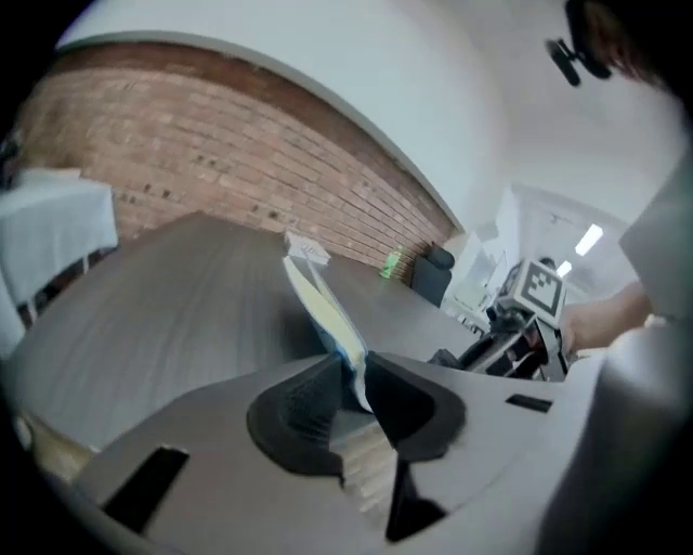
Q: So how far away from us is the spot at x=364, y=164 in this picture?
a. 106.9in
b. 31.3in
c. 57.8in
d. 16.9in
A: b.
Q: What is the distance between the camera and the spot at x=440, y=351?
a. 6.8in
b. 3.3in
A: a.
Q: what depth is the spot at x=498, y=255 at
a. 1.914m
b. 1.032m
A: a.
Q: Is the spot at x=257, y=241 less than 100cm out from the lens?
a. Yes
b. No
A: a.
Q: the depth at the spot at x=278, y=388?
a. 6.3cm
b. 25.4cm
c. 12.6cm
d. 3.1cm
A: a.
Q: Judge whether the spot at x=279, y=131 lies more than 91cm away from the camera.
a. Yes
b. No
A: b.
